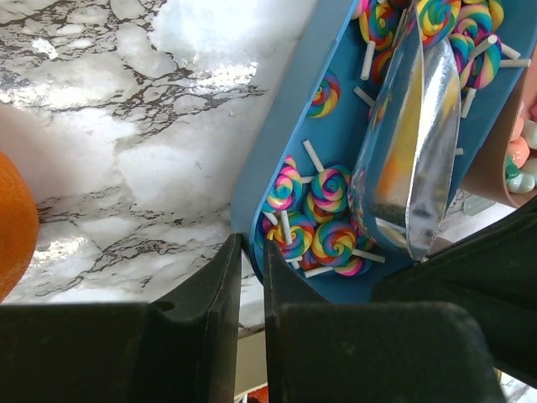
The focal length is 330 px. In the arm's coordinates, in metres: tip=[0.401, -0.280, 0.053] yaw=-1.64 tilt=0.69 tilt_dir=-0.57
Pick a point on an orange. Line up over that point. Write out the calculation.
Orange: pixel (19, 222)
Going straight down, the gripper lands at: (249, 239)
Error right in the picture ≈ -0.084 m
Error up in the picture ≈ 0.026 m
Picture right, in the arm's axes = (cos(yaw), sin(yaw)) = (cos(-1.64), sin(-1.64)) = (-0.069, -0.998)
Picture up, in the arm's axes = (-sin(yaw), cos(yaw)) = (0.998, -0.069)
Move = error right * picture right + error up * picture up = -0.084 * (-0.069, -0.998) + 0.026 * (0.998, -0.069) = (0.032, 0.082) m
Target = tip + move = (0.401, -0.280) + (0.032, 0.082) = (0.433, -0.198) m
Distance to move = sqrt(0.032^2 + 0.082^2) = 0.088 m
Lined up before the move (within 0.02 m)? 0.088 >= 0.02, so no
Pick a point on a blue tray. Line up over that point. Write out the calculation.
Blue tray: pixel (331, 44)
Going straight down, the gripper lands at: (249, 239)
Error right in the picture ≈ 0.030 m
Error up in the picture ≈ 0.085 m
Picture right, in the arm's axes = (cos(yaw), sin(yaw)) = (cos(-1.64), sin(-1.64)) = (-0.069, -0.998)
Picture up, in the arm's axes = (-sin(yaw), cos(yaw)) = (0.998, -0.069)
Move = error right * picture right + error up * picture up = 0.030 * (-0.069, -0.998) + 0.085 * (0.998, -0.069) = (0.083, -0.036) m
Target = tip + move = (0.401, -0.280) + (0.083, -0.036) = (0.484, -0.316) m
Distance to move = sqrt(0.083^2 + (-0.036)^2) = 0.090 m
Lined up before the move (within 0.02 m)? 0.090 >= 0.02, so no
